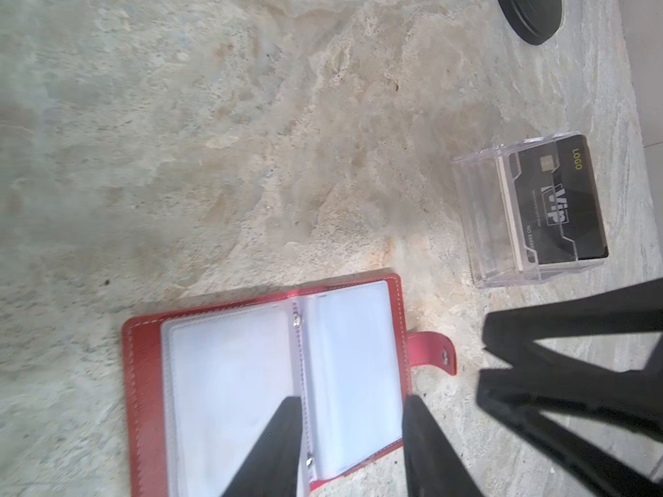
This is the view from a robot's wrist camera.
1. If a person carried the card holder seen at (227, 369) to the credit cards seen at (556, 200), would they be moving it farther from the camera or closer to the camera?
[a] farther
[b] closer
a
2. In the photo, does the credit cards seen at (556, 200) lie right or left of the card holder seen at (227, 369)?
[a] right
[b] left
a
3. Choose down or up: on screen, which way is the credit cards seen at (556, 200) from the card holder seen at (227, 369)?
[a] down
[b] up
b
